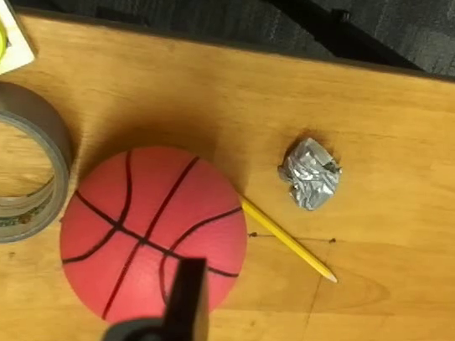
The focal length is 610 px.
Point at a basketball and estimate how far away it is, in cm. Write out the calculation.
Position in the image: (151, 224)
Endpoints: (59, 244), (246, 221)
Size in pixels = √((246 - 59)² + (244 - 221)²) = 188 px
True size ≈ 11.5 cm
Depth = focal length · true size / size in pixels = 610 · 11.5 / 188 = 37.3 cm
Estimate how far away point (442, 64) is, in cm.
146.5
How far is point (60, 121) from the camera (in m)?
0.407
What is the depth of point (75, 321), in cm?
49.3
